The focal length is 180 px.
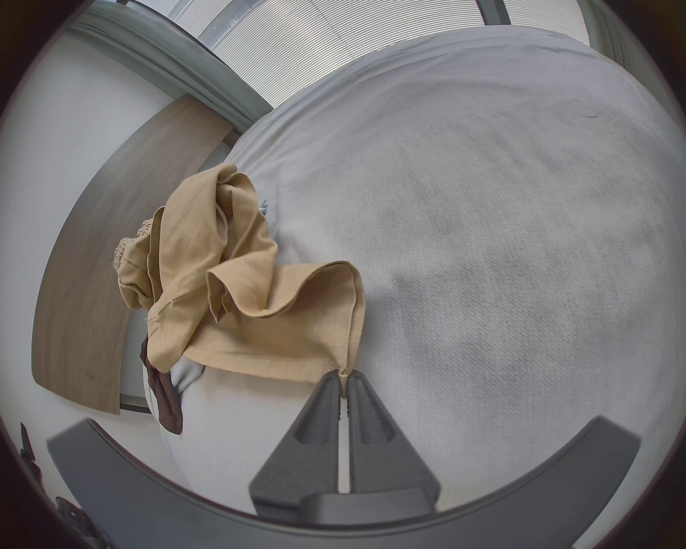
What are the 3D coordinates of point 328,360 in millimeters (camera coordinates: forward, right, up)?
(99, -8, -48)

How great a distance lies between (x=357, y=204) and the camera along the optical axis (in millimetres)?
144

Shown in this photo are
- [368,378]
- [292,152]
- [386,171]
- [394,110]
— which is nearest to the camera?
[368,378]

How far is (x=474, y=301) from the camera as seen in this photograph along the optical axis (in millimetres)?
80

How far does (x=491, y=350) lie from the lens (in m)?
0.067

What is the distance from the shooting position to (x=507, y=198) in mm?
84

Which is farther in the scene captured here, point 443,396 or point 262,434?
point 262,434

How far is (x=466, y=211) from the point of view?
0.096 metres

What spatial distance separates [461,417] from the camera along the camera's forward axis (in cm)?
6.2

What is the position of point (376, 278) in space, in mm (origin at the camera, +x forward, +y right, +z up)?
(113, 21, -2)

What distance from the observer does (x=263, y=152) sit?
36.2cm

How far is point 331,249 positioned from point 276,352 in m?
0.085

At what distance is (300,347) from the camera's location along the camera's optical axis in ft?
0.358

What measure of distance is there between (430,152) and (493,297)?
0.391 ft

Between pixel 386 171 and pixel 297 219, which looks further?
pixel 297 219

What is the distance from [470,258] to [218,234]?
0.183 meters

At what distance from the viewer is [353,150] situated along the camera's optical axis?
17.6cm

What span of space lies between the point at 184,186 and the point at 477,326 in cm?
26.7

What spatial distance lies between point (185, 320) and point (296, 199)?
16.8 centimetres

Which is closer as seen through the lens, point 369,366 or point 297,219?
point 369,366

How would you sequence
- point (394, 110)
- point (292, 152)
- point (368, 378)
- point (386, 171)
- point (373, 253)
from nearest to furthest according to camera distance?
point (368, 378) < point (373, 253) < point (386, 171) < point (394, 110) < point (292, 152)

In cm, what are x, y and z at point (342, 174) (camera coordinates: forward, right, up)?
(16.9, 0.0, 9.7)

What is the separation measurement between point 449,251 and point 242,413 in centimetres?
20.5
